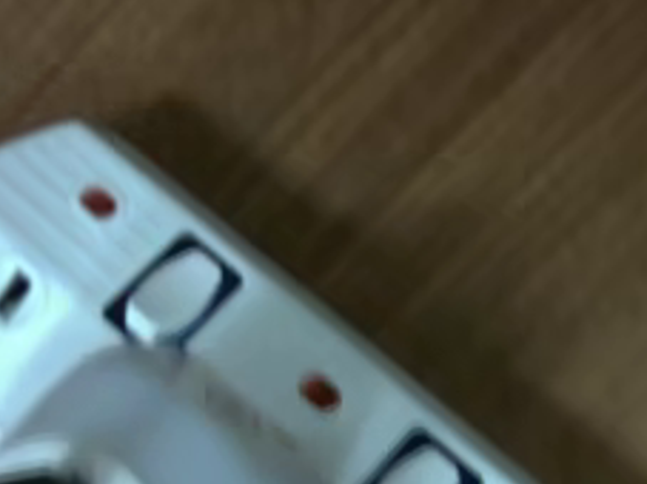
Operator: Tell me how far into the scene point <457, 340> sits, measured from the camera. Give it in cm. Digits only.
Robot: 17
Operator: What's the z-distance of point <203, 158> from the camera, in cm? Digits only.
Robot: 20
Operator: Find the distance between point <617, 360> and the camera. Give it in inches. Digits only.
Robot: 6
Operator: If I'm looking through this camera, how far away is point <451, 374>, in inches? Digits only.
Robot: 7
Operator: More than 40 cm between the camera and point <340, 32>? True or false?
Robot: False
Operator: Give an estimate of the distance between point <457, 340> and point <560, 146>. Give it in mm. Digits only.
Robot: 41
